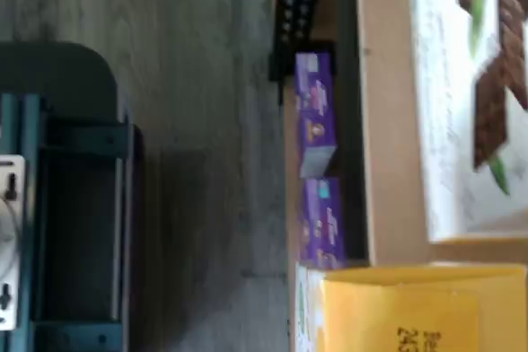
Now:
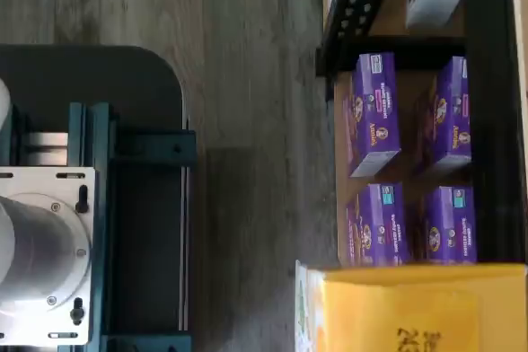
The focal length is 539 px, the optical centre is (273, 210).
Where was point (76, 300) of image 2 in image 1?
[4, 286]
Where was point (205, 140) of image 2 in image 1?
[159, 144]
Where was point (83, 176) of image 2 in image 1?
[12, 164]
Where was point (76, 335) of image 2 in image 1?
[3, 320]
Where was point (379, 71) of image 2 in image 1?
[315, 70]
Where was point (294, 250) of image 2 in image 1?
[248, 252]
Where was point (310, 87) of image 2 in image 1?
[263, 92]
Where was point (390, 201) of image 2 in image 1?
[326, 195]
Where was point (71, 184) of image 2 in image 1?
[0, 172]
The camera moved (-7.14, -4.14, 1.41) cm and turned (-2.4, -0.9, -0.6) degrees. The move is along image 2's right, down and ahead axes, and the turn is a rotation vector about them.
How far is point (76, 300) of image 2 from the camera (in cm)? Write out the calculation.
Match in image 1: (4, 286)
Lens distortion: small
With the camera's turn undone = (4, 286) rotated by (2.4, 0.9, 0.6) degrees = (15, 260)
Shift in x = 15 - 76 = -61 px
Pixels from centre = 15 - 273 = -258 px
Depth = (focal length * move right - pixels from centre * move ahead) / shift = (539 * (-7.14) - (-258) * 1.41) / (-61) = (-3848.46 - (-363.78)) / (-61) = -3484.68 / (-61) = 57.1 cm
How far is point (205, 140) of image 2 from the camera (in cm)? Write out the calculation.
Match in image 1: (159, 144)
Lens distortion: small
With the camera's turn undone = (159, 144) rotated by (2.4, 0.9, 0.6) degrees = (168, 120)
Shift in x = 168 - 205 = -37 px
Pixels from centre = 168 - 273 = -105 px
Depth = (focal length * move right - pixels from centre * move ahead) / shift = (539 * (-7.14) - (-105) * 1.41) / (-37) = (-3848.46 - (-148.05)) / (-37) = -3700.41 / (-37) = 100.0 cm
